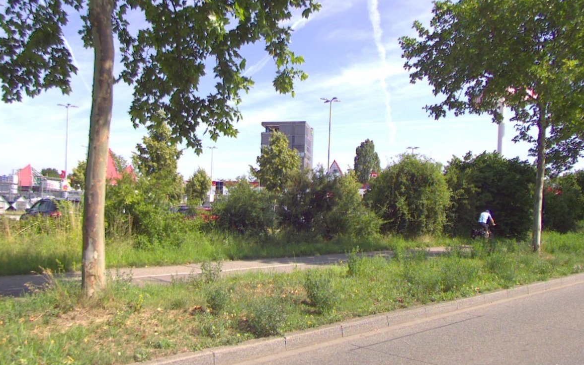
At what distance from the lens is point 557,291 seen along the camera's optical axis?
34.2ft

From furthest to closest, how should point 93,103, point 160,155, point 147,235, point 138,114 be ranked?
1. point 160,155
2. point 147,235
3. point 138,114
4. point 93,103

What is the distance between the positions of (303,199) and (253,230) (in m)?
3.27

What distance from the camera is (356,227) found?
2213 cm

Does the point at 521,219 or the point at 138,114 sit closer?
the point at 138,114

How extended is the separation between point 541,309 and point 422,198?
15.4 m

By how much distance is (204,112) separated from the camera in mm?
8954

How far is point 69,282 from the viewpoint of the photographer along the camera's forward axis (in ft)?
20.3

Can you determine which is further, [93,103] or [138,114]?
[138,114]

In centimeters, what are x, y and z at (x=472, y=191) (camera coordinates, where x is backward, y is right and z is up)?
(-2704, 950, -50)

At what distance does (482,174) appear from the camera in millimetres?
29515

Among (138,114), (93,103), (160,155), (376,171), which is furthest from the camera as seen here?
(376,171)

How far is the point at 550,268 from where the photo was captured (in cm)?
1220

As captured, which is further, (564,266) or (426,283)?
(564,266)

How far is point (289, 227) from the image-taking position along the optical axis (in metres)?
19.3

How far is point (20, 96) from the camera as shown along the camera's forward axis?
28.6 feet

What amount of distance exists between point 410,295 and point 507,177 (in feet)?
77.0

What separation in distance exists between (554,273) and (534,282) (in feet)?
5.40

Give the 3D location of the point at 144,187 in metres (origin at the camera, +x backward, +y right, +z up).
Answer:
(-15.15, -4.63, -0.15)

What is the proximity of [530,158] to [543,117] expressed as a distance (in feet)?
52.0

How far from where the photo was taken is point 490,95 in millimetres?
15712

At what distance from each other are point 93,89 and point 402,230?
20.4 meters

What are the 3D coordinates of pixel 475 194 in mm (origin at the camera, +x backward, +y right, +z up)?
(-27057, 9668, -663)
